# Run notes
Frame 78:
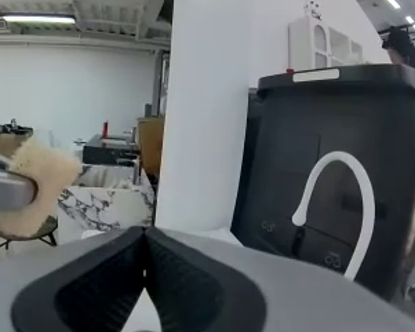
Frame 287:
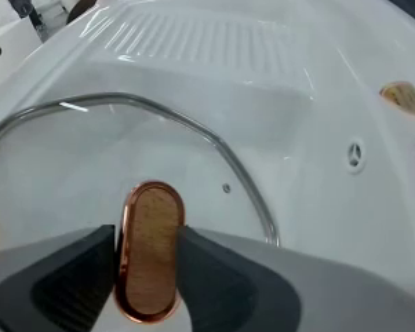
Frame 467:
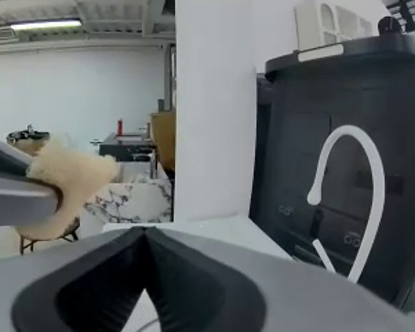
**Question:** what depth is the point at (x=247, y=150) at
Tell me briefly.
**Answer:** It's about 74.8cm away.

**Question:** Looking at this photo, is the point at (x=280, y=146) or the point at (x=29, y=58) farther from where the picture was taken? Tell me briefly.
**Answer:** My answer is the point at (x=29, y=58).

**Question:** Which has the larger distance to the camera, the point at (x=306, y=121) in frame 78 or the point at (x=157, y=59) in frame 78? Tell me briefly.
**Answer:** It would be the point at (x=157, y=59) in frame 78.

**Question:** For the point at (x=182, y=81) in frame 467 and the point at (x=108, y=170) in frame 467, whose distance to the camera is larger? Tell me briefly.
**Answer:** The point at (x=182, y=81) in frame 467 is the more distant one.

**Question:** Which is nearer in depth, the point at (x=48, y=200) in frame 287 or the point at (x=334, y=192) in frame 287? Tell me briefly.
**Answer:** The point at (x=334, y=192) in frame 287 sits closer.

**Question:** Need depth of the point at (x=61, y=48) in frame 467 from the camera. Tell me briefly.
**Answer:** About 304.3cm from the camera.

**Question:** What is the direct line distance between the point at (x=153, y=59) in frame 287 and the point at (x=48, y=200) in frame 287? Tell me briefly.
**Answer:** roughly 24.2cm

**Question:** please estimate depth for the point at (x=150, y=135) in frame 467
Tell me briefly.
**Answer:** Roughly 201.8cm.

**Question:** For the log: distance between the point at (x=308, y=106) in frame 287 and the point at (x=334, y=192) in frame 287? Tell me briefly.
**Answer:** The distance is about 10.4cm.

